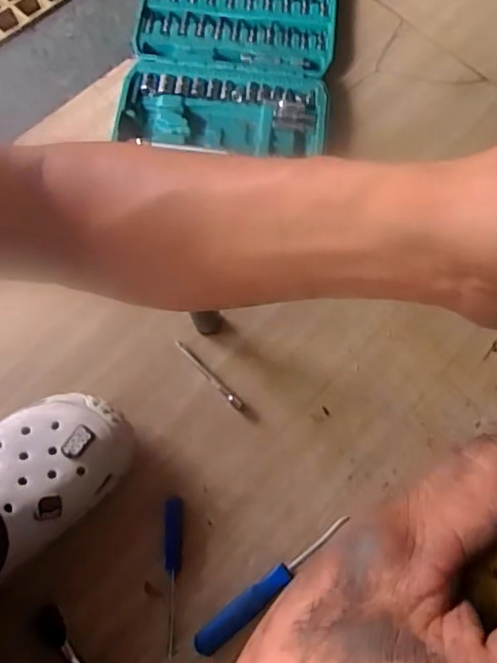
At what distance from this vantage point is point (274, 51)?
699mm

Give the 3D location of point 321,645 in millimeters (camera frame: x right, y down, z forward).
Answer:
(17, 70, 132)

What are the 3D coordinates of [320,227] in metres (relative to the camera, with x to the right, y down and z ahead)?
(0.029, -0.040, 0.215)

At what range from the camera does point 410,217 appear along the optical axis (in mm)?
182

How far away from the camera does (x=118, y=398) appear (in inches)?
23.78

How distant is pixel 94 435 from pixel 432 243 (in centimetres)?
41.9

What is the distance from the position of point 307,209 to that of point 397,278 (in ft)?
0.145

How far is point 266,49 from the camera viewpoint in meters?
0.699

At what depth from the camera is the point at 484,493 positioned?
135 millimetres

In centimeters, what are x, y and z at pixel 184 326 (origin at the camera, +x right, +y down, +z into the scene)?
(-6.3, -0.7, 61.8)

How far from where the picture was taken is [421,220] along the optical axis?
17.9 cm

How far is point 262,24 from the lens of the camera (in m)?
0.712

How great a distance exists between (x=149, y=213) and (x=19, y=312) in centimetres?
39.4

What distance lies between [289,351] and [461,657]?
0.496 meters

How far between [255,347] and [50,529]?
25.1 cm

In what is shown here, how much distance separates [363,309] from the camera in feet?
1.959

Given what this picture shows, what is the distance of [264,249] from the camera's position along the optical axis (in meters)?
0.237
